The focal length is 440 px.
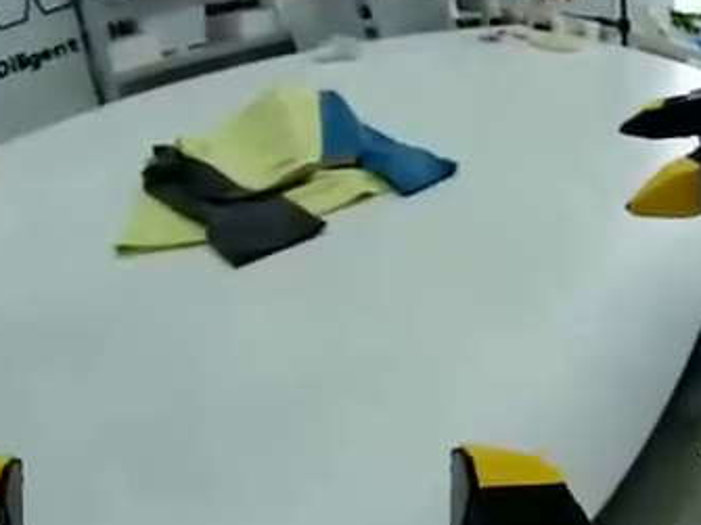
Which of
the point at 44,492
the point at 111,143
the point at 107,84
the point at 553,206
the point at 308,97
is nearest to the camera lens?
the point at 44,492

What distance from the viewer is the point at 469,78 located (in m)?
0.828

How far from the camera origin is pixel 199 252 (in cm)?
35.6

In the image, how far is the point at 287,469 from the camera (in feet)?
0.630

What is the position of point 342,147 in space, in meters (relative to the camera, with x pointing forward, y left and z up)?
(0.490, 0.007, 0.129)

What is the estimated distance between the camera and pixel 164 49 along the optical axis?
2081 millimetres

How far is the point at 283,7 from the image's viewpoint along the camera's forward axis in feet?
7.235

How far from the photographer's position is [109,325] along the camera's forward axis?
27.8 cm

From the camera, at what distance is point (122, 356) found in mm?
254

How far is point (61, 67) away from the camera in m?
2.016

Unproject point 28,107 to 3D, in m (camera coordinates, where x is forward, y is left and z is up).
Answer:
(1.969, 1.824, 0.924)

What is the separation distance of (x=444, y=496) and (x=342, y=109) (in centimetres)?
46.9

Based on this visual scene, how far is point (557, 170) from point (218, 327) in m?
0.391

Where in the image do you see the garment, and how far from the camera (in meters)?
(270, 170), 0.462 meters

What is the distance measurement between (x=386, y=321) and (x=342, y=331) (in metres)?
0.029

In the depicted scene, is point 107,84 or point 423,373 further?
point 107,84

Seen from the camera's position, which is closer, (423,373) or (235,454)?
(235,454)

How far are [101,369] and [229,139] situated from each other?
31.8 cm
